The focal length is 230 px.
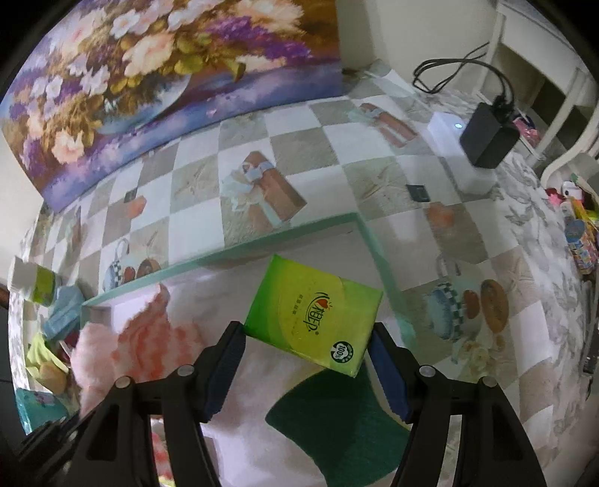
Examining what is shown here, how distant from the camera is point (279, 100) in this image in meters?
0.25

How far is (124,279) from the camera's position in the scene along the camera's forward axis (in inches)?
7.56

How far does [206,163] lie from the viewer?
0.747 ft

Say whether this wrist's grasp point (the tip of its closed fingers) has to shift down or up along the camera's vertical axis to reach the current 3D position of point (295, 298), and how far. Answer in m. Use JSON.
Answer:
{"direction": "up", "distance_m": 0.020}

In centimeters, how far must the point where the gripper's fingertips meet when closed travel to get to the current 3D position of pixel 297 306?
2.7

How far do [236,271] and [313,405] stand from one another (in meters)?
0.12

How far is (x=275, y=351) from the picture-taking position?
6.30 inches

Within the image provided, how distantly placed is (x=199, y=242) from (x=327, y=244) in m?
0.12

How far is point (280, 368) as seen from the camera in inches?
6.13

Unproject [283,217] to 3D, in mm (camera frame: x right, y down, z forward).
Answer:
(-17, -40, 196)

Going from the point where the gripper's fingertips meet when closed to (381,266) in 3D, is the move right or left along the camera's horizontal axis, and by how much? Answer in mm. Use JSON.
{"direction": "right", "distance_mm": 57}

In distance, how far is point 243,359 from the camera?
160 millimetres

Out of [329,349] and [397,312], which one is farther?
[397,312]

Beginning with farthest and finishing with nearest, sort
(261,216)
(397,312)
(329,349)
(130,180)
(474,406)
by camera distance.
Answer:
(130,180) → (261,216) → (397,312) → (329,349) → (474,406)

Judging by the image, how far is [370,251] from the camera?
0.568 feet

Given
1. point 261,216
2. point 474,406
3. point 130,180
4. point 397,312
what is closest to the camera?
point 474,406

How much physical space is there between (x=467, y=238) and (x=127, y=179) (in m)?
0.43

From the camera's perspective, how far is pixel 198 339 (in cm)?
15.9

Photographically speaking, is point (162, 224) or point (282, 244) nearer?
point (282, 244)

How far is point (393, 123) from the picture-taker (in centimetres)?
23.2

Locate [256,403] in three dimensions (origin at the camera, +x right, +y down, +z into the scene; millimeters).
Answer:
(-35, 105, 148)

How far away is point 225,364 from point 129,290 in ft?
0.49

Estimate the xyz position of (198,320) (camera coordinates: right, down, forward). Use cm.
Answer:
(-8.6, 4.6, 17.0)

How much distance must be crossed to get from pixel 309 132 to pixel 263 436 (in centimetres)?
29.9

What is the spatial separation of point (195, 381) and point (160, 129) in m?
0.33

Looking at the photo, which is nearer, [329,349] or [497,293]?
[329,349]

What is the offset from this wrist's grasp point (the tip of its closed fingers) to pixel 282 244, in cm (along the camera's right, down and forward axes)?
(-1.7, -5.1, 4.4)
